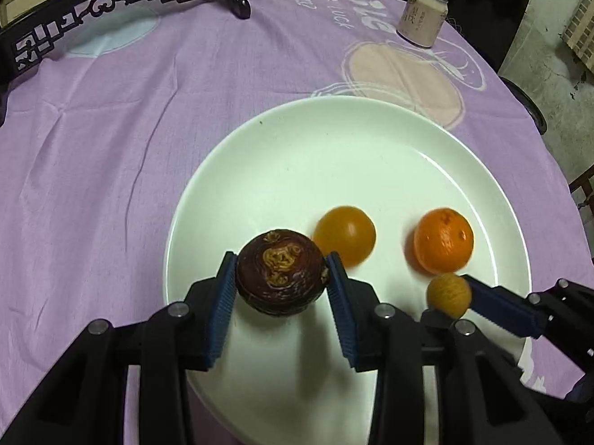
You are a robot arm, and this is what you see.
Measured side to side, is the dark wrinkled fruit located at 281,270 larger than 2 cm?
yes

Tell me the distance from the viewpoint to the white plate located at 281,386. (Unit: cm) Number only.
12.0

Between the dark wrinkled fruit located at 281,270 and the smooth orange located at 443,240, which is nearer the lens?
dark wrinkled fruit

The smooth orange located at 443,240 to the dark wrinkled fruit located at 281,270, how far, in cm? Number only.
10.5

